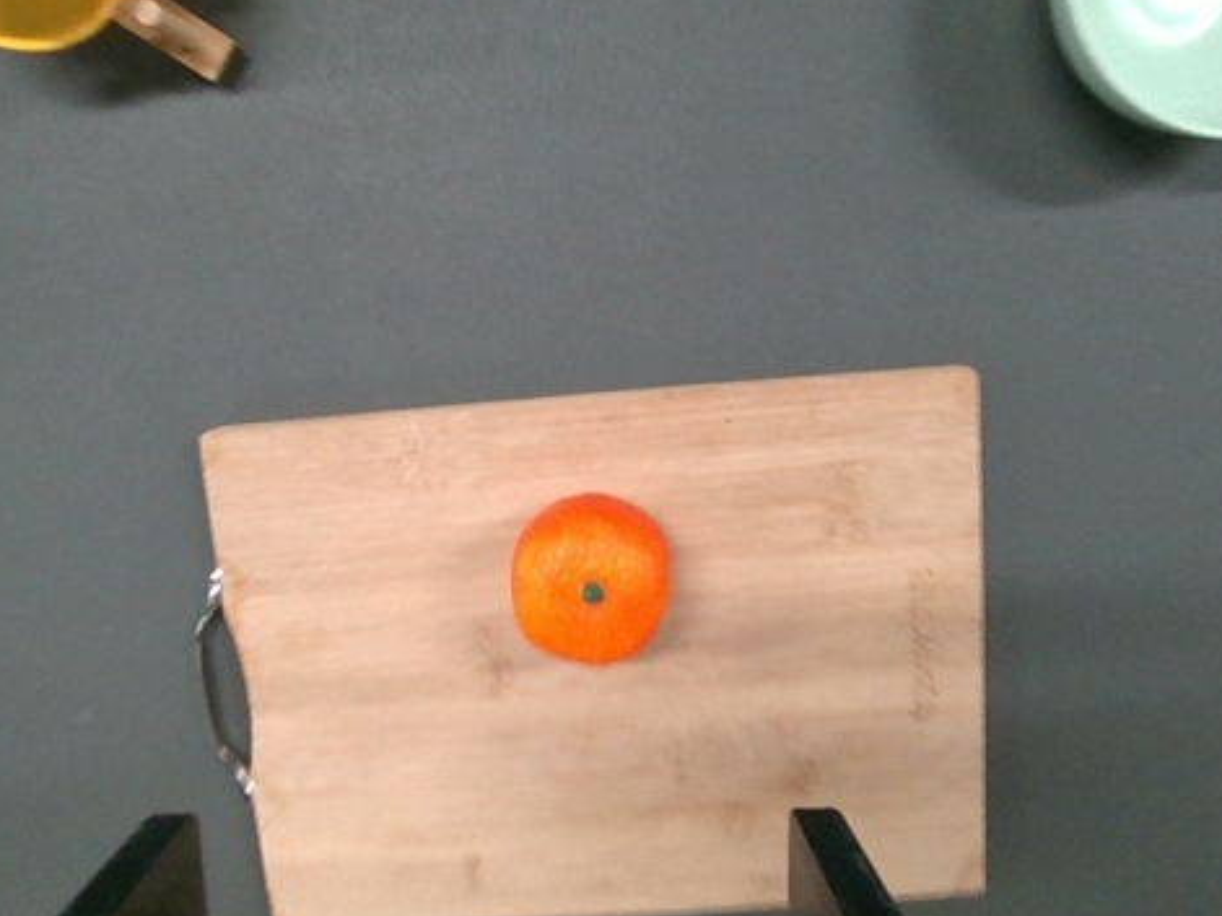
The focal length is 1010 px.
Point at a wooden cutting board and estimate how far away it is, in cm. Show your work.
Location: (455, 777)
Endpoints: (246, 682), (981, 628)
Span in pixels = √((981 − 246)² + (682 − 628)²) = 737 px
Actual span ≈ 32.5 cm
Distance = focal length × actual span / span in pixels = 1010 × 32.5 / 737 = 44.5 cm
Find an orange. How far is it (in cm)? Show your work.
Location: (592, 556)
Endpoints: (591, 494), (591, 662)
Span in pixels = 662 − 494 = 168 px
Actual span ≈ 6.6 cm
Distance = focal length × actual span / span in pixels = 1010 × 6.6 / 168 = 39.7 cm
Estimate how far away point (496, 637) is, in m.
0.444
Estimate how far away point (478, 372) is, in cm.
43.7
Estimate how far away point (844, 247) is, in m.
0.423
